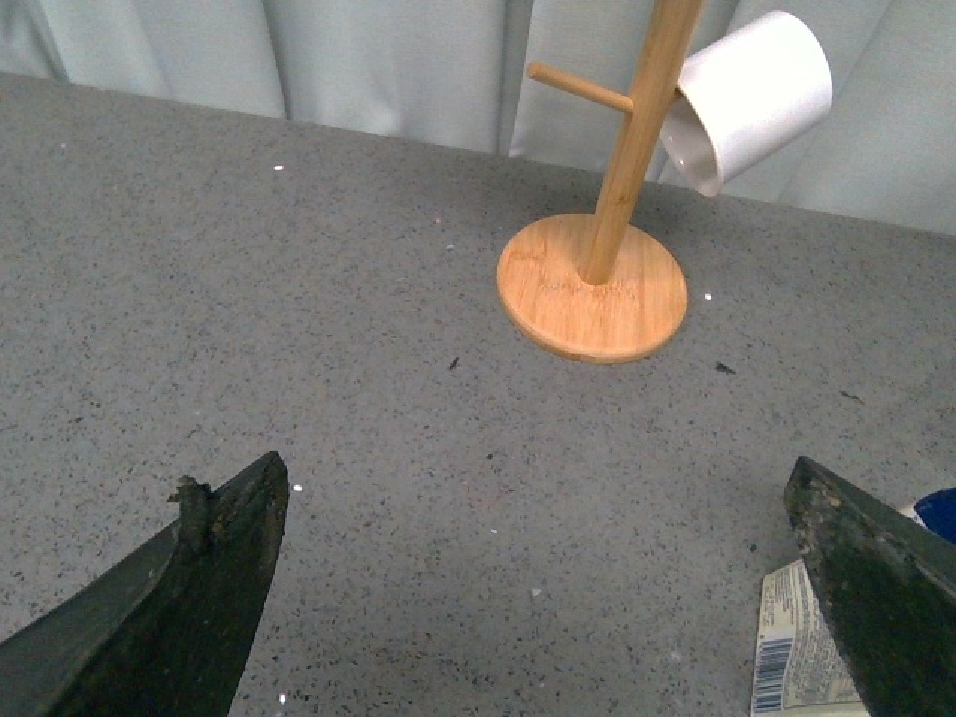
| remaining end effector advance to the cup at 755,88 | 24 centimetres |
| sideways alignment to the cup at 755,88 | 13 centimetres to the right |
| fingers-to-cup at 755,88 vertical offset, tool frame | 4 centimetres up |
